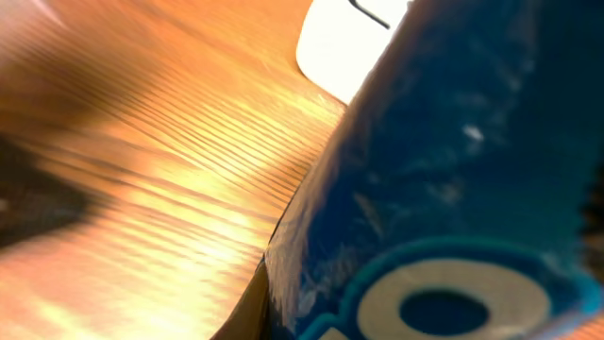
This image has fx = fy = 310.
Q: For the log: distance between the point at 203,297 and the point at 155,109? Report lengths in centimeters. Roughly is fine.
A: about 14 cm
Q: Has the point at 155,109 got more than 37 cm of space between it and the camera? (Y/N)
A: N
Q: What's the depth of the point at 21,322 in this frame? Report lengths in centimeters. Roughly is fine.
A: about 19 cm
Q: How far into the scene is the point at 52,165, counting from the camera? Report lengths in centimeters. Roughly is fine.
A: about 21 cm
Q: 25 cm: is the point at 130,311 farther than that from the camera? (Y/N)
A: N
